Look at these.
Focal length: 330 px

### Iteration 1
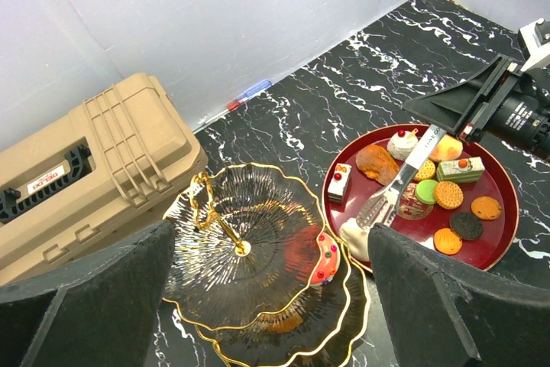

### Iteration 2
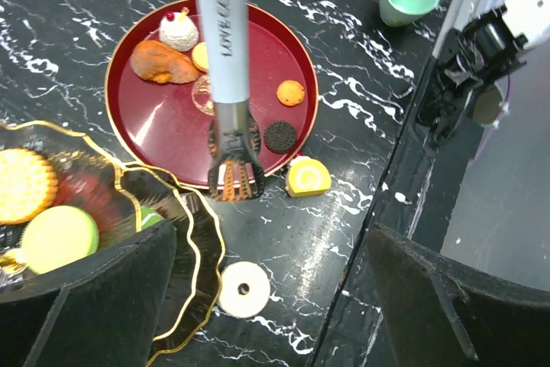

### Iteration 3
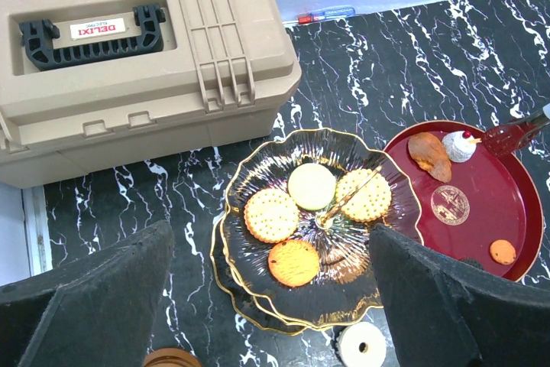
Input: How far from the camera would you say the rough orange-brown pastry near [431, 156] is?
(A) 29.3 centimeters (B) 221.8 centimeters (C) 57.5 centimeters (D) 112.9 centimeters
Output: (C)
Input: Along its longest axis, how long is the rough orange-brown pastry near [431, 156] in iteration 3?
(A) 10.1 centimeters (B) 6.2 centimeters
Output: (A)
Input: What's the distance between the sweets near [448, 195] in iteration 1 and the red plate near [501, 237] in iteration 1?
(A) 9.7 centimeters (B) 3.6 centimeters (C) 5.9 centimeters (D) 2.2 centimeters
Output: (A)
